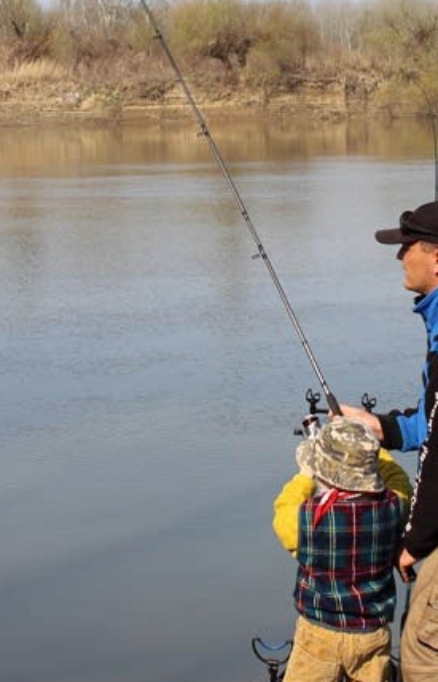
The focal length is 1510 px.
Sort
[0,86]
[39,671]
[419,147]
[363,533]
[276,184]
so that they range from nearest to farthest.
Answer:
[363,533] < [39,671] < [276,184] < [419,147] < [0,86]

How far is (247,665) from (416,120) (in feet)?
106

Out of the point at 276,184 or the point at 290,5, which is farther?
the point at 290,5

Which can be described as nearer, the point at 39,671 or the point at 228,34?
the point at 39,671

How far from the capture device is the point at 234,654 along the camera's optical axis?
16.6 ft

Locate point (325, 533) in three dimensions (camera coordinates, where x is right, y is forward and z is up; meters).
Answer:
(0.24, 3.41, -0.43)

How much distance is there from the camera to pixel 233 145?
2862 cm

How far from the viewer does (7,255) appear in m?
13.9

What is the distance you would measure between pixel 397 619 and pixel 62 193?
1482 centimetres

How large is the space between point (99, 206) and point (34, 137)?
16.3m

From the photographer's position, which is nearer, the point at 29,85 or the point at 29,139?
the point at 29,139

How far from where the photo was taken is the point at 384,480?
3.59 m

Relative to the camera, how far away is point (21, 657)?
16.7 ft

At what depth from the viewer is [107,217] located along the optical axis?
16.7 m

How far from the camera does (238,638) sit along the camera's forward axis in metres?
5.18

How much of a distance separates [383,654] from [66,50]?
41.4 meters

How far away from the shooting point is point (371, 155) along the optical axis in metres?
25.2

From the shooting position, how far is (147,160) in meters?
25.8

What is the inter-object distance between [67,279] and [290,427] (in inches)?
205

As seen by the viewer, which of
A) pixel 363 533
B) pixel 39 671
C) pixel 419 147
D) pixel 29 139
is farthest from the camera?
pixel 29 139

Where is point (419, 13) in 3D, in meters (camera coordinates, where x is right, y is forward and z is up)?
(3.03, 22.63, 4.94)

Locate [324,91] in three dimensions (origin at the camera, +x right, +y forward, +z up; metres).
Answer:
(2.79, 39.78, 6.60)

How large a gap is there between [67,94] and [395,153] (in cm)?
1583
